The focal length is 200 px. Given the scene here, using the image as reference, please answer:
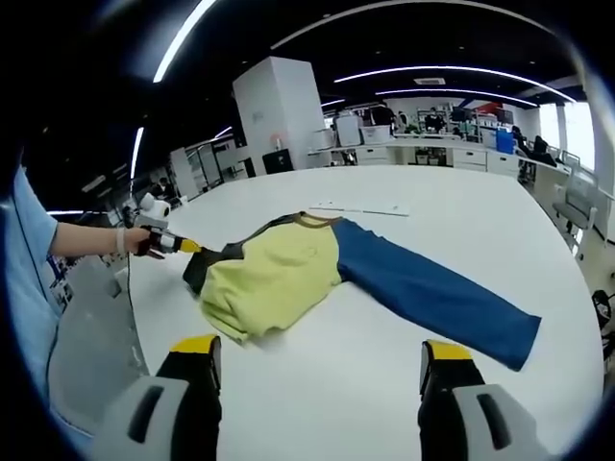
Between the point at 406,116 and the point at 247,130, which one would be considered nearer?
the point at 247,130

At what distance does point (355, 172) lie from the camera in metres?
0.94

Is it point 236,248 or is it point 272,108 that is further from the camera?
point 272,108

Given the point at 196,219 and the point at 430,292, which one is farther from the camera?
the point at 196,219

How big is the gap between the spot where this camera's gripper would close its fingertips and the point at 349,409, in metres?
0.10

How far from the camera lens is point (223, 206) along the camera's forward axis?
93.9 centimetres

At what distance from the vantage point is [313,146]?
8.571ft

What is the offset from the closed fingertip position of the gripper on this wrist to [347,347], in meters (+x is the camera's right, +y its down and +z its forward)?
(0.021, 0.056, 0.076)

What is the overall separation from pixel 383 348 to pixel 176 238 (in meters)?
0.43

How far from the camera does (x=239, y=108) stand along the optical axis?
2725 millimetres

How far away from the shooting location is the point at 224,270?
11.74 inches

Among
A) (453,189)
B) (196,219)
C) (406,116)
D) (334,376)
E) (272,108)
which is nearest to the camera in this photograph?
(334,376)

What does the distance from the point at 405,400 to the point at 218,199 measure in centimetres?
133.4

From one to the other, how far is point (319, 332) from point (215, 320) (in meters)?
0.17

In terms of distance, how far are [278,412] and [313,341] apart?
0.312 ft

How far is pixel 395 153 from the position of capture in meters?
2.32

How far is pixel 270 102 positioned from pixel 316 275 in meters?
3.10

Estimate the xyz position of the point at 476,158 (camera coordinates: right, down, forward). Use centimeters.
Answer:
(163.7, -90.9, 147.5)

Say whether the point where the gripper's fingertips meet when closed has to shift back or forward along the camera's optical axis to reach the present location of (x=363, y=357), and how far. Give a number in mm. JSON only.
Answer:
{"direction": "forward", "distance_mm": 60}

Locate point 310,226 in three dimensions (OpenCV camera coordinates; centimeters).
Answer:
(-1.6, -4.8, 47.5)

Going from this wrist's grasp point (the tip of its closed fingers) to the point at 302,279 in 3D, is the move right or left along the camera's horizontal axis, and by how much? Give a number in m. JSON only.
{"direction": "left", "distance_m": 0.035}

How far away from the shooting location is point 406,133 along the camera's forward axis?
13.788 feet

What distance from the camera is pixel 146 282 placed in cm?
43.2

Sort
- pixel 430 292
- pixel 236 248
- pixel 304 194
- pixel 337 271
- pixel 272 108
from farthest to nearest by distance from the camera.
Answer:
pixel 272 108
pixel 304 194
pixel 236 248
pixel 337 271
pixel 430 292

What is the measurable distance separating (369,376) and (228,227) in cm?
62.0

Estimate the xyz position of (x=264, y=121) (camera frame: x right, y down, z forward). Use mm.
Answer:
(-819, -1940, 2631)

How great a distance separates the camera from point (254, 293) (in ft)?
0.95
